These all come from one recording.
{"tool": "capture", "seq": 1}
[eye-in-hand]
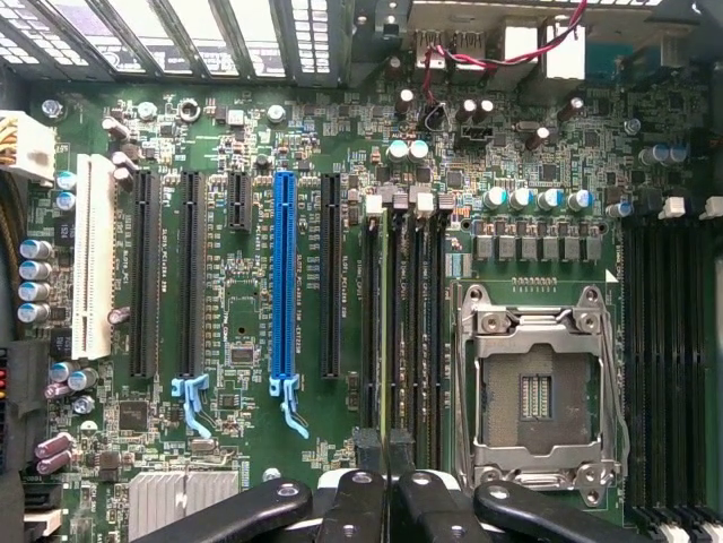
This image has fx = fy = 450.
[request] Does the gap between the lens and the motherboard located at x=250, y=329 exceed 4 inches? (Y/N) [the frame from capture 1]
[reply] Y
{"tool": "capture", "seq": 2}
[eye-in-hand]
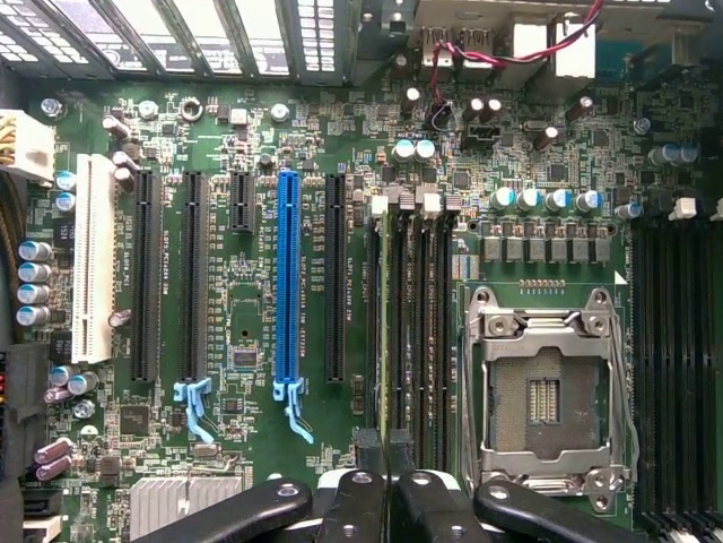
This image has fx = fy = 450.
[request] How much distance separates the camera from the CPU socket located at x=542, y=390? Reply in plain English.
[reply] I'd estimate 8.0 inches.
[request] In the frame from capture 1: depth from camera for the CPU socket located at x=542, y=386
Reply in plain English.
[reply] Looks like 8.1 inches.
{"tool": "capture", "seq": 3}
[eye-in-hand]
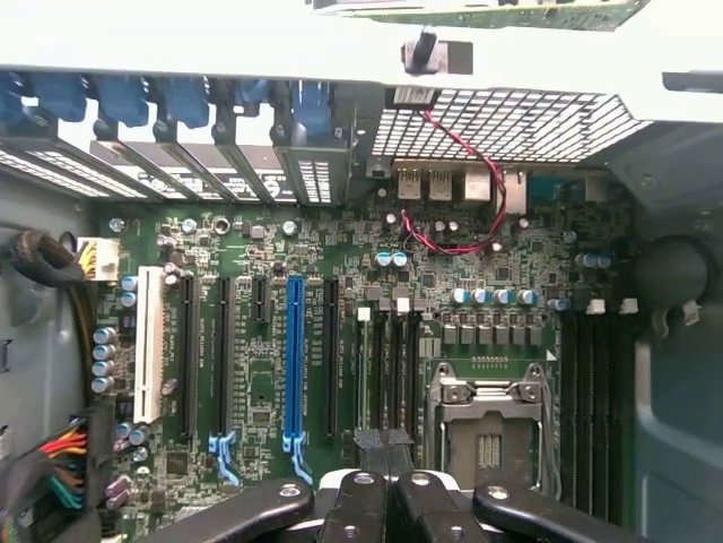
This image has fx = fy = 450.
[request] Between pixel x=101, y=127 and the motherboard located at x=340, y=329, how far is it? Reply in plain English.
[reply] I'd say 6.3 inches.
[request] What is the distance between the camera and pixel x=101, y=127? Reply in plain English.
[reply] I'd estimate 6.0 inches.
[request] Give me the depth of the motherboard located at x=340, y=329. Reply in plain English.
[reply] Approximately 10.4 inches.
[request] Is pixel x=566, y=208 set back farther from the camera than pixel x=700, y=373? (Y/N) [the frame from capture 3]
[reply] Y
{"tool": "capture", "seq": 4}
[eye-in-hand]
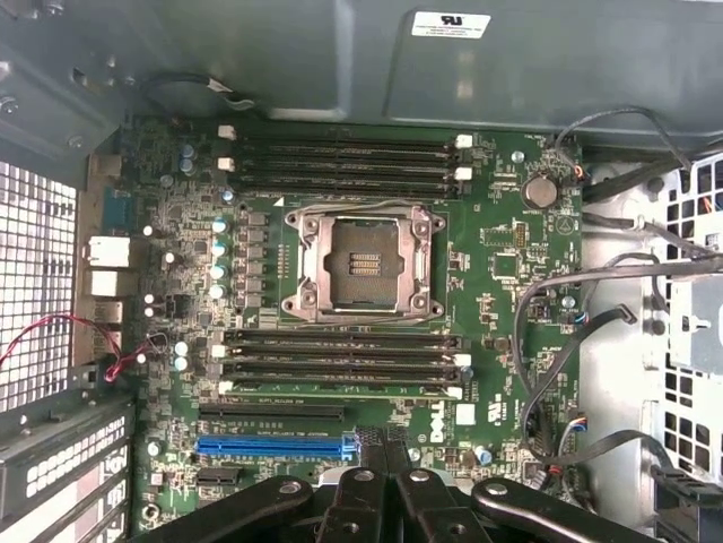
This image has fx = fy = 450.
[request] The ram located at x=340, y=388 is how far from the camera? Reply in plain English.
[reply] It's about 11.2 inches away.
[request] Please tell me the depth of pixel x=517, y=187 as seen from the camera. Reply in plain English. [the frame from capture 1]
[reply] 8.3 inches from the camera.
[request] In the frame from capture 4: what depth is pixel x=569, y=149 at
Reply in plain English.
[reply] About 11.5 inches.
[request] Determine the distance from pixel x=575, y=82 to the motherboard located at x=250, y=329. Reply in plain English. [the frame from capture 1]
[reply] 7.0 inches
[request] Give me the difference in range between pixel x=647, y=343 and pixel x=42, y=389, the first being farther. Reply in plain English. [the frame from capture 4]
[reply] Close to 3.3 inches.
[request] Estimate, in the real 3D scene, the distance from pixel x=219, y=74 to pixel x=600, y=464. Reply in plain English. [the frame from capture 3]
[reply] Roughly 11.4 inches in a straight line.
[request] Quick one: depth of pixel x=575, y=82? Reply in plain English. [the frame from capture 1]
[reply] Pixel x=575, y=82 sits about 7.4 inches away.
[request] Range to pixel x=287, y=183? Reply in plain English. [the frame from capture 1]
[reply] Close to 7.8 inches.
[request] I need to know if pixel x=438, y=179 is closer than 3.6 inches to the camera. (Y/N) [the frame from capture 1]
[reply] N
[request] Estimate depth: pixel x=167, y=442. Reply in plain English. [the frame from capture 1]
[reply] Looks like 7.8 inches.
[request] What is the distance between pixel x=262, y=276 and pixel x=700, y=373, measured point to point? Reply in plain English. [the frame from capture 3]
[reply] I get 9.5 inches.
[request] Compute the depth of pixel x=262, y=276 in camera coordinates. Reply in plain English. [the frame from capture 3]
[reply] 10.2 inches.
